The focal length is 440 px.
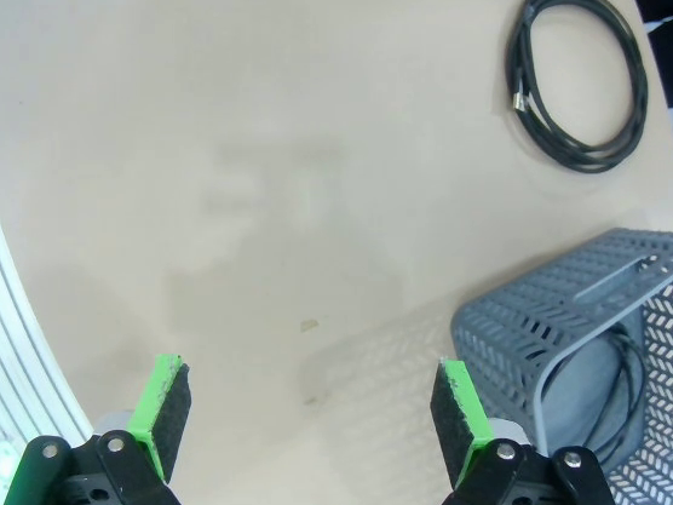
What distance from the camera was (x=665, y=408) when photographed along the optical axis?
13.82 inches

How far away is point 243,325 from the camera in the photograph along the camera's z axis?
0.295 metres

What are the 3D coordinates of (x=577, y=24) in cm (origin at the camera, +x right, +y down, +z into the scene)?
(21.0, -19.9, 30.8)

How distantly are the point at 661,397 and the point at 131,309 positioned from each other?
0.501 meters

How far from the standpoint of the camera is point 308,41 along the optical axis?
0.274 m

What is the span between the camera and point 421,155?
0.984 feet

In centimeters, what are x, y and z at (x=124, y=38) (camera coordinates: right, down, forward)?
(-14.5, -14.4, 25.0)

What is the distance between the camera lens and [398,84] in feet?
0.949

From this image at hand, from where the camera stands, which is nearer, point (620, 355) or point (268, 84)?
point (268, 84)

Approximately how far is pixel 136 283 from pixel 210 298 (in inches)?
2.06

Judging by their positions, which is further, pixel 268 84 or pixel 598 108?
pixel 598 108

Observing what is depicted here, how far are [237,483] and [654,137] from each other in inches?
19.30

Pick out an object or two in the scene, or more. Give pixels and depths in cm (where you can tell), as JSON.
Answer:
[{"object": "cable", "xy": [626, 396]}, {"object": "coil", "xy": [590, 164], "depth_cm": 31.7}, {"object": "basket", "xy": [530, 323], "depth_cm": 24.9}]

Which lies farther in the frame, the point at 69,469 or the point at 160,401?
the point at 160,401

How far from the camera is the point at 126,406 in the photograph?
28.7 cm

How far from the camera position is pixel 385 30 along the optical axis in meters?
0.281

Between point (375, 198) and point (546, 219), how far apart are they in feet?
0.478

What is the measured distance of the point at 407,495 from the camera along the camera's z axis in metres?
0.344
